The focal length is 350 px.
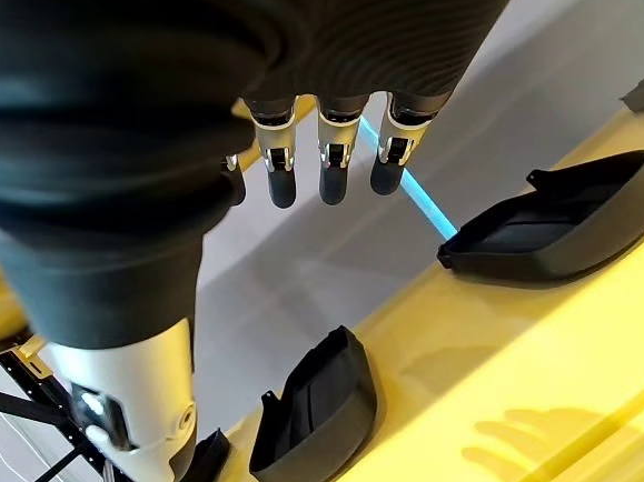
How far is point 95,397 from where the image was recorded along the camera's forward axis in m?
0.068

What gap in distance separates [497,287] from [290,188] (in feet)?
0.754

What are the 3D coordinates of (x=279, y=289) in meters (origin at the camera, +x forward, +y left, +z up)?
(0.840, 0.102, -0.118)

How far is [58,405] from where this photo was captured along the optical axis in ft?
1.711

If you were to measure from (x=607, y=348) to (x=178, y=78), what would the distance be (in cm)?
21.2

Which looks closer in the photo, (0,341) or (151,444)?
(151,444)

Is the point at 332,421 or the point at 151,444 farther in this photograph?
the point at 332,421

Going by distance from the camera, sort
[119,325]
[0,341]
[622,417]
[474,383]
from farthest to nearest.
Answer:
1. [0,341]
2. [474,383]
3. [622,417]
4. [119,325]

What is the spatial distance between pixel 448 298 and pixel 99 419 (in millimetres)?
363

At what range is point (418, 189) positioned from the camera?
0.782m

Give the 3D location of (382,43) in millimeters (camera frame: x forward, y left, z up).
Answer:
(77, -13, 42)

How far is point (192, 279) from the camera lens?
0.219 feet

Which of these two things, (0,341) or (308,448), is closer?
(308,448)

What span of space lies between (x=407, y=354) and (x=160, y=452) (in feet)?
0.941

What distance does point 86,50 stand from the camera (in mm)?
41

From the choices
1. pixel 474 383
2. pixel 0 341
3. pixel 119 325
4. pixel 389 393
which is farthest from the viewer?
pixel 0 341

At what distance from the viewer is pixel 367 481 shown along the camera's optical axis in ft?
0.700

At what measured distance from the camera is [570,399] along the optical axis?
15.9 cm

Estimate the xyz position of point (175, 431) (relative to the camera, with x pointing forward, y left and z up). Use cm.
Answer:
(7.9, 3.4, -4.4)

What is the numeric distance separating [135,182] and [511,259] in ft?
0.922

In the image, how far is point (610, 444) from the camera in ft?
0.426

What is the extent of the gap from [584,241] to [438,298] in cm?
19.4

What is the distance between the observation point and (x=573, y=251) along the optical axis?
0.756 feet
